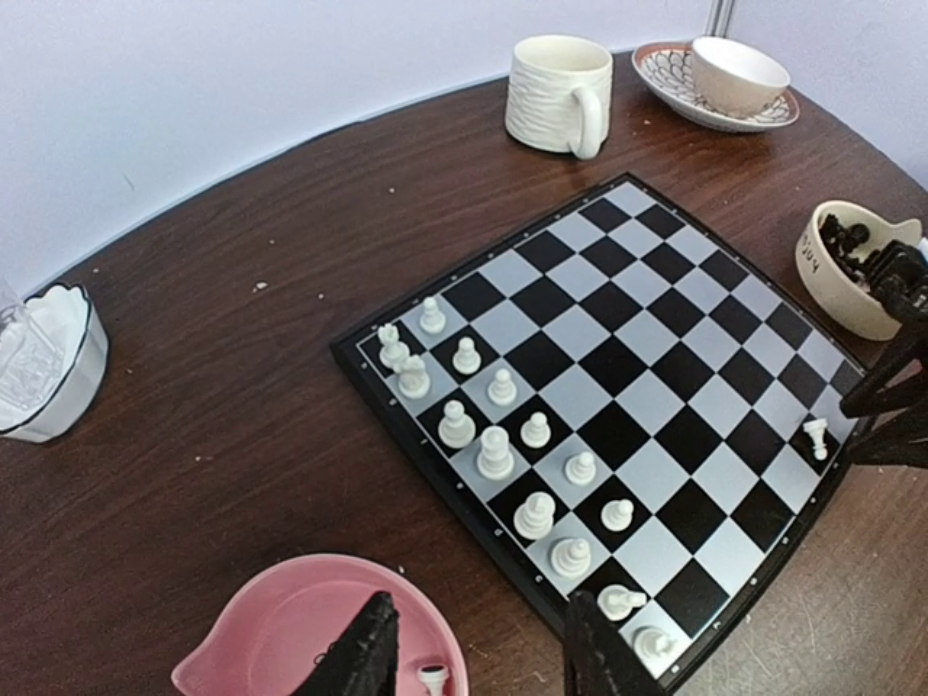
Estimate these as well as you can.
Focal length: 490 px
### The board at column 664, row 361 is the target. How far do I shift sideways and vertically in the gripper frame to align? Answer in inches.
4.4 inches right; 1.2 inches down.

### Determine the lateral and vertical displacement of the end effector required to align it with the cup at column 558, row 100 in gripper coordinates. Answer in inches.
2.6 inches right; 5.4 inches up.

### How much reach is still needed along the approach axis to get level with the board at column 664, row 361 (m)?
About 0.198 metres.

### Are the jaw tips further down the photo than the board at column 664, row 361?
Yes.

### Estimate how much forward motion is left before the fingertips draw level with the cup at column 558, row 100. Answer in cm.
About 37.0 centimetres.

